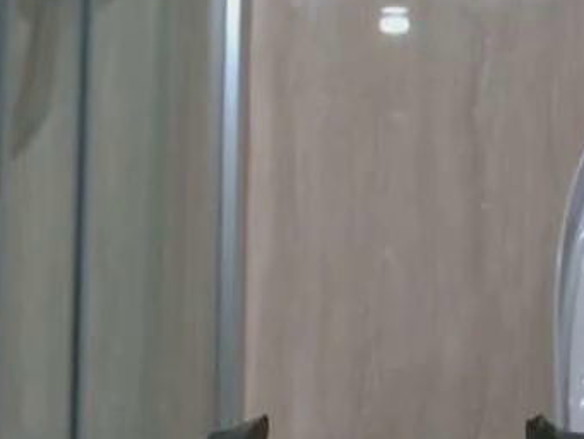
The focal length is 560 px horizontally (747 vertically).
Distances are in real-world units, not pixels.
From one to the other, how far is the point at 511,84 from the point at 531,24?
0.267 ft

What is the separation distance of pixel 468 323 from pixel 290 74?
0.41 metres

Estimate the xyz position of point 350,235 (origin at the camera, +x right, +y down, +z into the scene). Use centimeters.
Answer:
(9.0, 1.9, 85.2)

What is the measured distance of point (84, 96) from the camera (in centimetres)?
50.1

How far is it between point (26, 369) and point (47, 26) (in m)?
0.21

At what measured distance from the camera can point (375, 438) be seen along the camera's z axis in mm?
798

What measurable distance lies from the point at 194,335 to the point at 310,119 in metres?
0.31

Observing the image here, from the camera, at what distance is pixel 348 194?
862mm

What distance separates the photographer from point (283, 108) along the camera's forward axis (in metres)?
0.90

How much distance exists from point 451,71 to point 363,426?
0.43 meters

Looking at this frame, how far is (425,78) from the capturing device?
862mm

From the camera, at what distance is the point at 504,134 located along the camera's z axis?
822 mm

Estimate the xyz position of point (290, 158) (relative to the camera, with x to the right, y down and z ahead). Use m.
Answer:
(-0.002, -0.071, 0.889)

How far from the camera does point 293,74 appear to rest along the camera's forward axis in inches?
35.75

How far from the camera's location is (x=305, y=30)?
36.02 inches

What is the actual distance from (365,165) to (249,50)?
0.785ft

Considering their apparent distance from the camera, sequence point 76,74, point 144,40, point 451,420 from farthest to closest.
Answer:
point 451,420 > point 144,40 > point 76,74

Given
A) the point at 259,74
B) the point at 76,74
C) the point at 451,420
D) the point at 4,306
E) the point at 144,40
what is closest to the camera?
the point at 4,306

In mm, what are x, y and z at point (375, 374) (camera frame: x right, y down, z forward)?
(124, 174, 813)

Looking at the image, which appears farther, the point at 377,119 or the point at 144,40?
the point at 377,119

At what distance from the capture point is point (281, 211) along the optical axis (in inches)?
34.62

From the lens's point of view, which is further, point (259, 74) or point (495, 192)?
point (259, 74)
